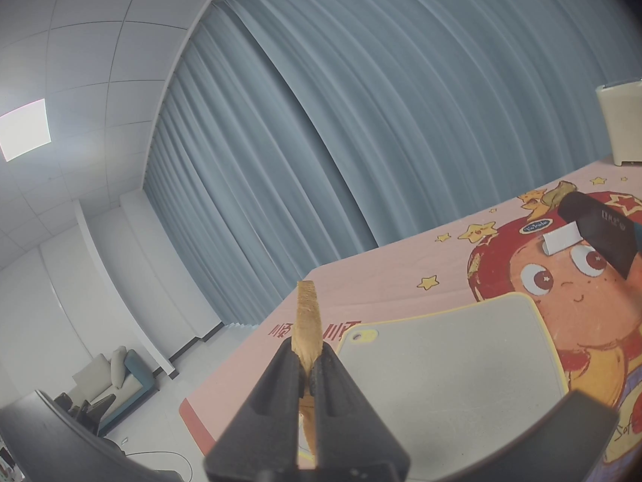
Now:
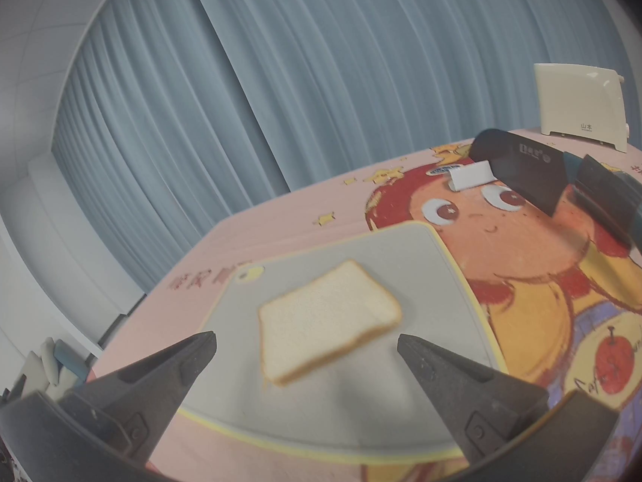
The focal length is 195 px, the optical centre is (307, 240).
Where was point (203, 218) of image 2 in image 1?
[285, 259]
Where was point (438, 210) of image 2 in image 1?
[535, 278]
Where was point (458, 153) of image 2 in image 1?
[545, 203]
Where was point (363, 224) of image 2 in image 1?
[468, 292]
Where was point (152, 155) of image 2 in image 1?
[240, 200]
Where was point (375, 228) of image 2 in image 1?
[481, 298]
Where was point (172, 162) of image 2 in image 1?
[258, 207]
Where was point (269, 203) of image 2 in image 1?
[364, 255]
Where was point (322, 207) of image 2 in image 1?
[422, 268]
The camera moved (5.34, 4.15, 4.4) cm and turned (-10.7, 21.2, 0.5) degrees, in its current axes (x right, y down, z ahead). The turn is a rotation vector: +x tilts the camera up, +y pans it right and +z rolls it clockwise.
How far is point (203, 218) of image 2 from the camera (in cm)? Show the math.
Match in image 1: (285, 259)
Lens distortion: too large to triangulate
Depth ≈ 132.7 cm
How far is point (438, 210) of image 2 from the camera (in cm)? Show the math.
Match in image 1: (535, 278)
Lens distortion: too large to triangulate
Depth ≈ 19.6 cm
